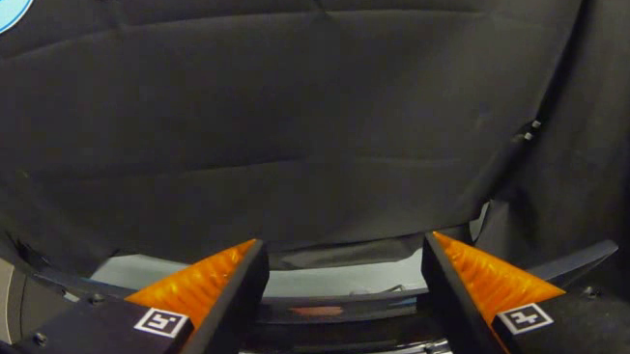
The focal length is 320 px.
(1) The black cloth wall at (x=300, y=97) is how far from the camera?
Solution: 518 mm
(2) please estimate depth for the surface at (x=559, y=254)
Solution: 596 mm
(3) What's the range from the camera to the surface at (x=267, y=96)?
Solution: 512 mm
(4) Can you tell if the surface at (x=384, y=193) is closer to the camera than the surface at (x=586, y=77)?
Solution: Nope
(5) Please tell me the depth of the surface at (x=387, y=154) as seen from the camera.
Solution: 623 mm
